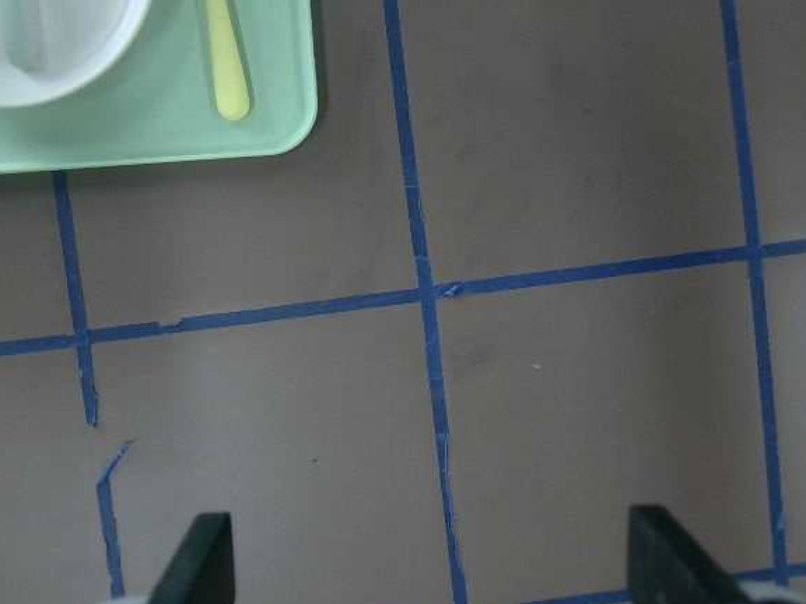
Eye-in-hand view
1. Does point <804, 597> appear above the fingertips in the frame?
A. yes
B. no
B
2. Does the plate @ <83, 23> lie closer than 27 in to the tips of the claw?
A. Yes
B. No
A
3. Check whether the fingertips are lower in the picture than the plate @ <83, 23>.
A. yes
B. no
A
